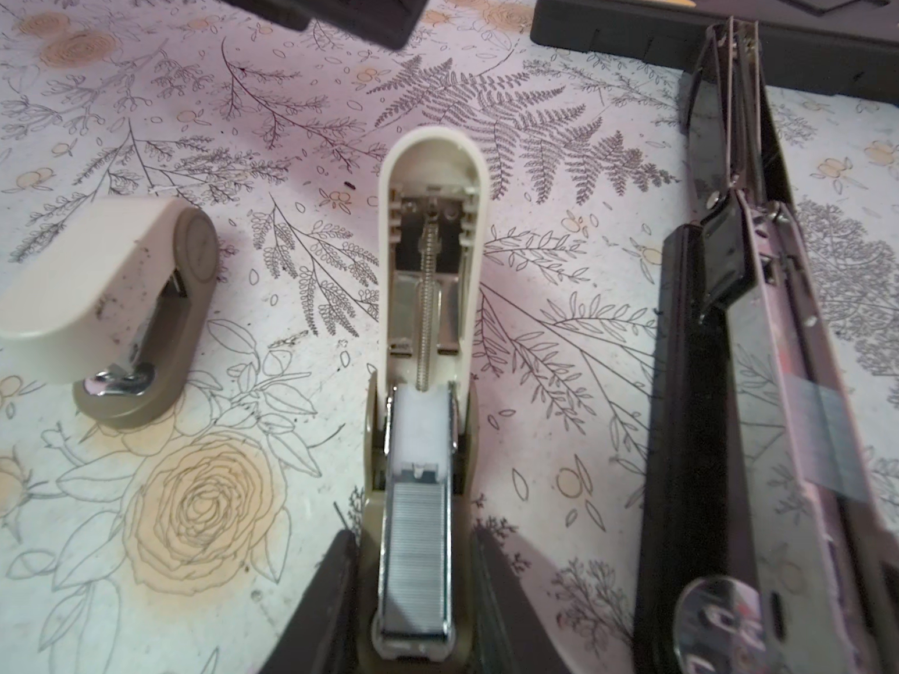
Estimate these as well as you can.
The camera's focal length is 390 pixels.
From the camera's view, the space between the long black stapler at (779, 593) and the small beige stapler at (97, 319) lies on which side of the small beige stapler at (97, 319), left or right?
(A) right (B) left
(A) right
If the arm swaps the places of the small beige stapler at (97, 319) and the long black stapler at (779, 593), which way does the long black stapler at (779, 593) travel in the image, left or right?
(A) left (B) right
(A) left
